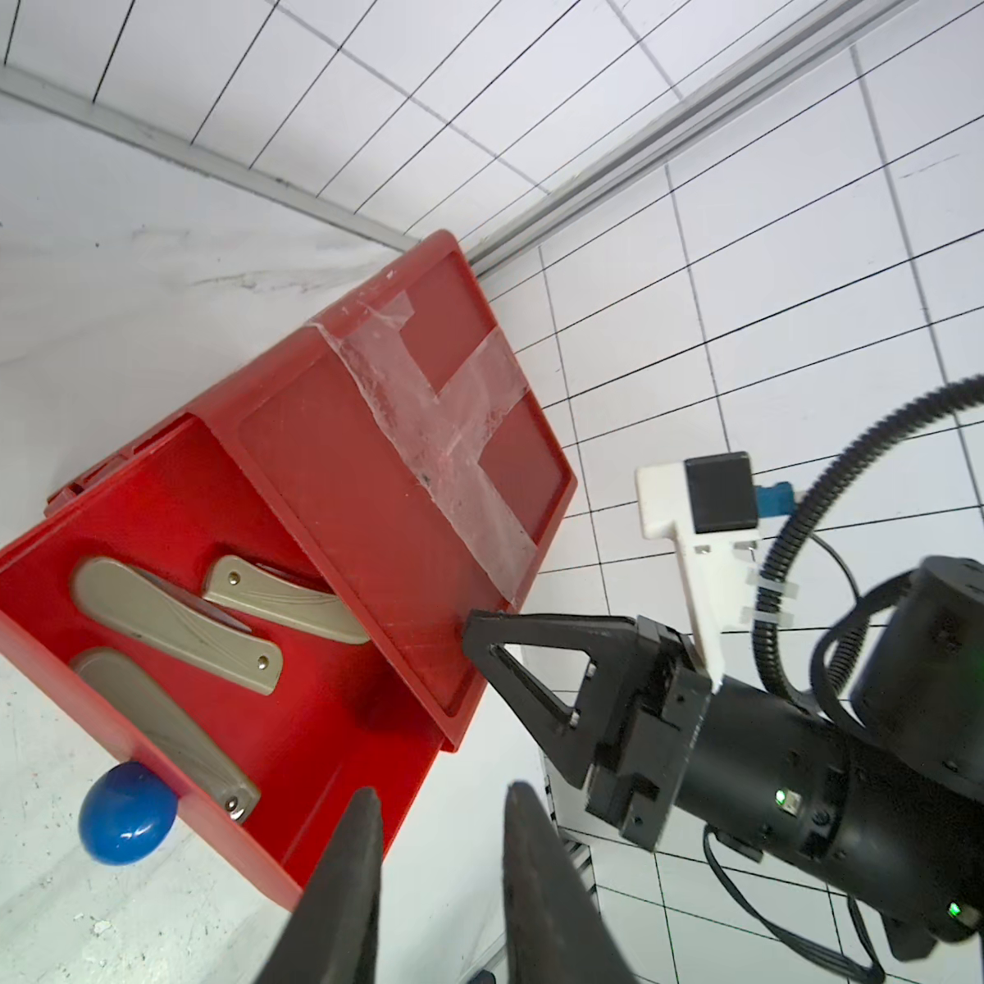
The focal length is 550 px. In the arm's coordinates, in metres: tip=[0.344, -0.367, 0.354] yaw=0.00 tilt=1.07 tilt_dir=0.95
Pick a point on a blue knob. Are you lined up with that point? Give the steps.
Blue knob: at (125, 810)
Spot straight below the gripper: (125, 751)
Gap right in the picture ≈ 0.005 m
Gap up in the picture ≈ -0.017 m
Picture right, in the arm's axes = (cos(yaw), sin(yaw)) = (cos(0.00), sin(0.00)) = (1.000, 0.000)
Picture up, in the arm's axes = (-sin(yaw), cos(yaw)) = (0.000, 1.000)
Move = gap right × picture right + gap up × picture up = 0.005 × (1.000, 0.000) + (-0.017) × (0.000, 1.000) = (0.005, -0.017) m
Target = tip + move = (0.344, -0.367) + (0.005, -0.017) = (0.349, -0.384) m
Distance to move = √(0.005² + (-0.017)²) = 0.018 m
Lined up (within 0.02 m)? 0.018 < 0.02, so yes
